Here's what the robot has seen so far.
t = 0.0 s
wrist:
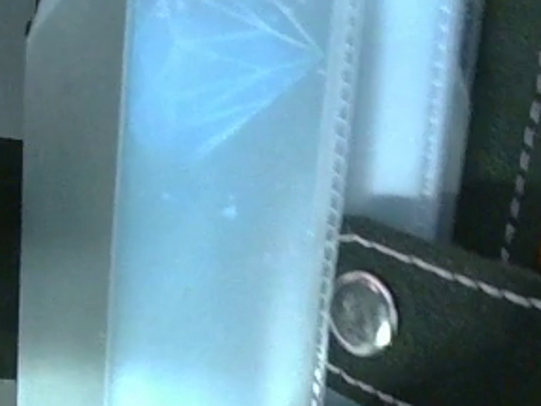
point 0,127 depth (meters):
0.118
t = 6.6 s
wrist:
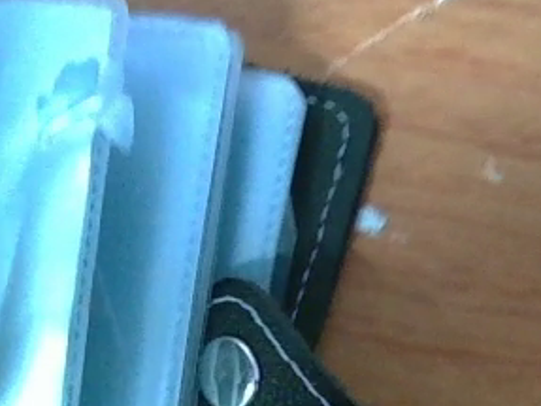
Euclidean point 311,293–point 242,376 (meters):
0.018
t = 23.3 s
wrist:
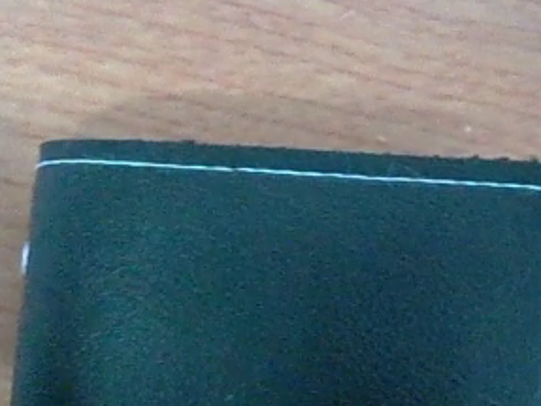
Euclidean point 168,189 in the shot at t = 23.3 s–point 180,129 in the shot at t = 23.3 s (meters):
0.021
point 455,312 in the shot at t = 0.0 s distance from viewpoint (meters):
0.077
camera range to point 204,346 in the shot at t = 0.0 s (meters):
0.099
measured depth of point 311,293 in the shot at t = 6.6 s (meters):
0.104
